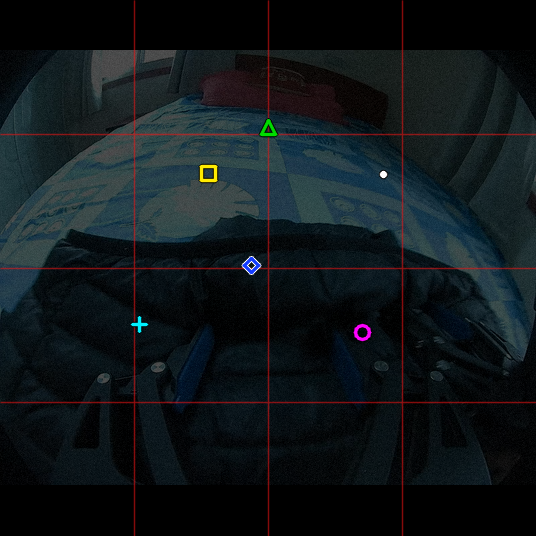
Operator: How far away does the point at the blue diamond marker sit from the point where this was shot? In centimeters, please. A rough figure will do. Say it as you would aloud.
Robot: ten centimetres
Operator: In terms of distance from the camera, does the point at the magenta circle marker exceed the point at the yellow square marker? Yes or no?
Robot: no
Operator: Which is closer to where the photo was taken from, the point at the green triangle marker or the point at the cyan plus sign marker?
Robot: the point at the cyan plus sign marker
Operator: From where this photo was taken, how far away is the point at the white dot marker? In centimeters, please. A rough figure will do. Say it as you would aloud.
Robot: forty-two centimetres
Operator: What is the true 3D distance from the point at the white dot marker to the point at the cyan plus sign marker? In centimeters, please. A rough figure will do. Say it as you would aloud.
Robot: fifty-six centimetres
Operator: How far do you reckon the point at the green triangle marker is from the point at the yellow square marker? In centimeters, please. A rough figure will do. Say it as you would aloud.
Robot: thirty-eight centimetres
